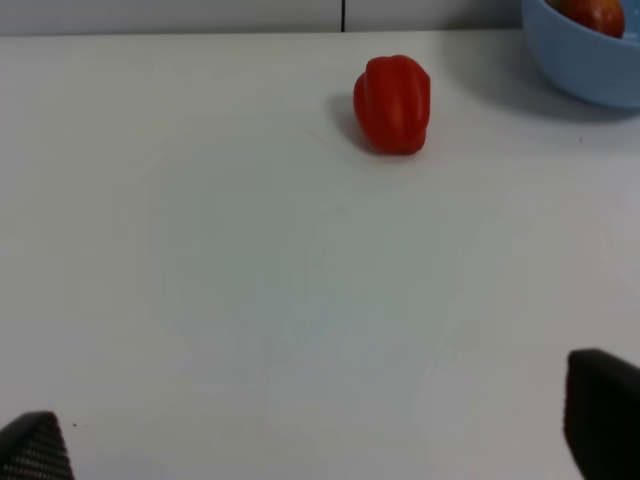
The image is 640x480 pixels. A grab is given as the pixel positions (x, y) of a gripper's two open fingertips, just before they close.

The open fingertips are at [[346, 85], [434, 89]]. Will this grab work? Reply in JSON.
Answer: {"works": true}

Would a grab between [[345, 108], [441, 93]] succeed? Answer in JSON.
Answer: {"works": true}

